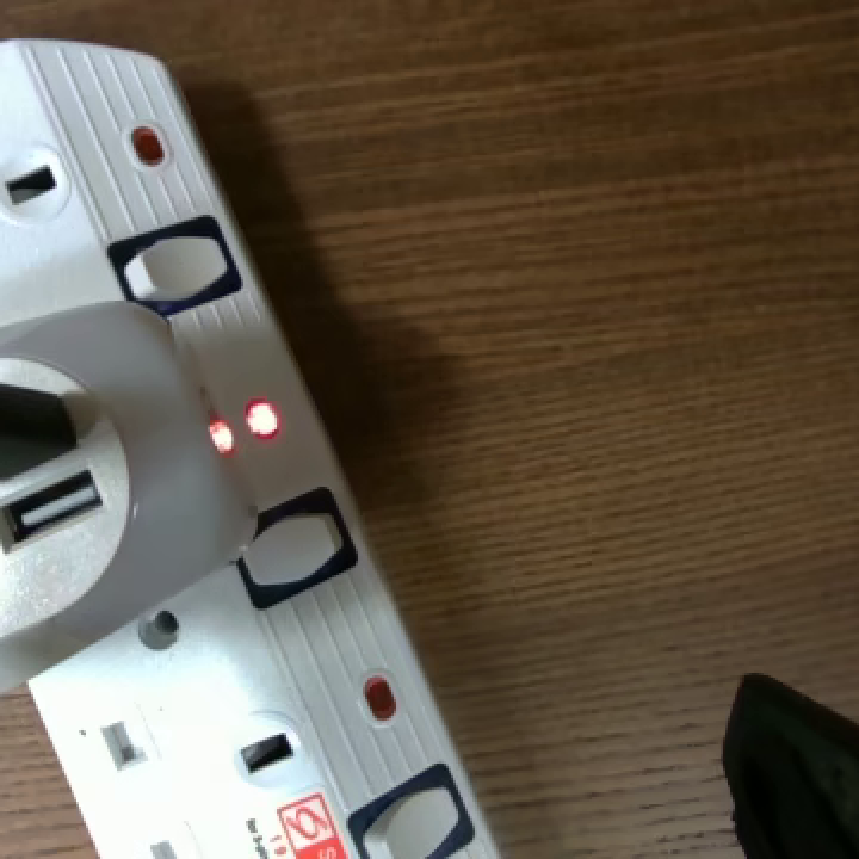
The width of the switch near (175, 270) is 1.1 centimeters.
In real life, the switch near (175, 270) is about 1.8 centimeters long.
